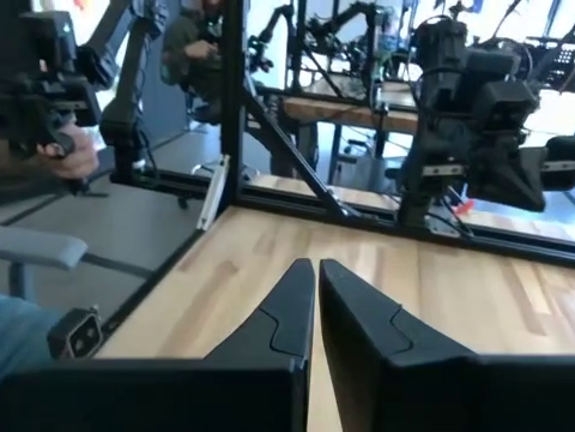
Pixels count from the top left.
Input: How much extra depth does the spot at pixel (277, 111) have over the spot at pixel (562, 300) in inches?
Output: 49.2 inches
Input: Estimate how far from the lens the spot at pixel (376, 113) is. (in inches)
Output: 64.6 inches
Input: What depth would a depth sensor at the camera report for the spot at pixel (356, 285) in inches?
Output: 3.5 inches
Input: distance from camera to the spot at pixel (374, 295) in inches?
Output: 3.2 inches
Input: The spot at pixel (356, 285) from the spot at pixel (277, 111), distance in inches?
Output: 72.2 inches
